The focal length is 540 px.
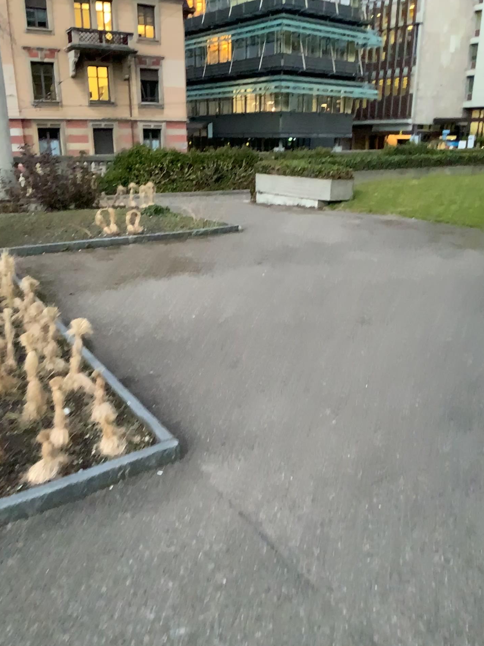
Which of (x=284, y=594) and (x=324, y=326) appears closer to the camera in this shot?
(x=284, y=594)

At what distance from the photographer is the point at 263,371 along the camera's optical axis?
344 cm

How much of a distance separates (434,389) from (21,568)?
231 centimetres

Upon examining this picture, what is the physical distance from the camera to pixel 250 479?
2.39 m

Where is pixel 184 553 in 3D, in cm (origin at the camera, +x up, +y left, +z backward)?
(-84, 21, -199)

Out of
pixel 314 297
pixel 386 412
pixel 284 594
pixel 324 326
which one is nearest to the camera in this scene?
pixel 284 594

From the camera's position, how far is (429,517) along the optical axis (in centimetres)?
211

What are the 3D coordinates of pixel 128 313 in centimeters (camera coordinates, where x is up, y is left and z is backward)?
(8, 95, -452)

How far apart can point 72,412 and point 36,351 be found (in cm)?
72

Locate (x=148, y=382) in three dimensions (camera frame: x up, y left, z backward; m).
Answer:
(-0.36, 0.57, -3.30)

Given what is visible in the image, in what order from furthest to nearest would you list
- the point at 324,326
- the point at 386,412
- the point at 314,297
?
1. the point at 314,297
2. the point at 324,326
3. the point at 386,412

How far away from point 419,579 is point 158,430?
136 centimetres

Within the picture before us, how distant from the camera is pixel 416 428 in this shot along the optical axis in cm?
275

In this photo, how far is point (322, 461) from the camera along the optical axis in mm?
2494

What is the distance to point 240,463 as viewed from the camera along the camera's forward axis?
8.19 feet

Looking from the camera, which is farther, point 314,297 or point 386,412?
point 314,297

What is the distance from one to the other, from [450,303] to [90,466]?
338 centimetres

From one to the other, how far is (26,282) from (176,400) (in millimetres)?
1556

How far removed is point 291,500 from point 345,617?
0.59 metres

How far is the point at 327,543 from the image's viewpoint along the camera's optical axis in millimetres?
2008

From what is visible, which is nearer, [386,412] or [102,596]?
[102,596]

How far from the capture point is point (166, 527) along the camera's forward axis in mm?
2115

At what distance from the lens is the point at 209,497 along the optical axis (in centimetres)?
228
